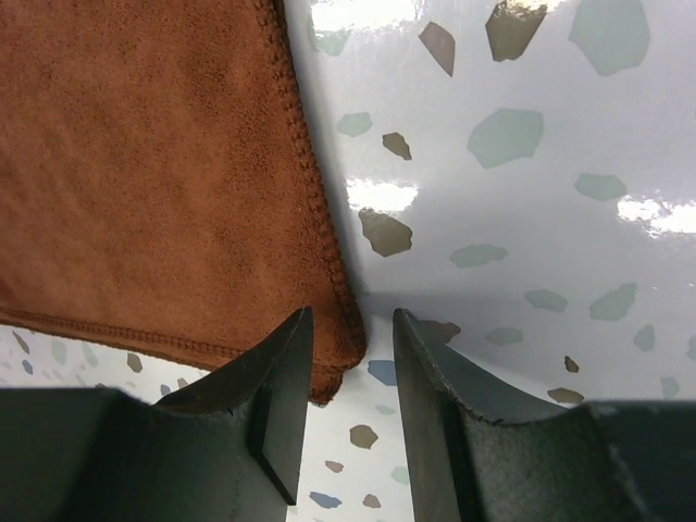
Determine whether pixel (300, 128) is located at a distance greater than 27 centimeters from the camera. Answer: nope
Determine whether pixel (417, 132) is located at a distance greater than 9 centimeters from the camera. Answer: yep
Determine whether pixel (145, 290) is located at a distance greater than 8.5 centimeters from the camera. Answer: yep
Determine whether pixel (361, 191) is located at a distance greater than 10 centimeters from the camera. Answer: yep
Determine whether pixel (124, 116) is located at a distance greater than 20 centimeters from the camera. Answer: nope
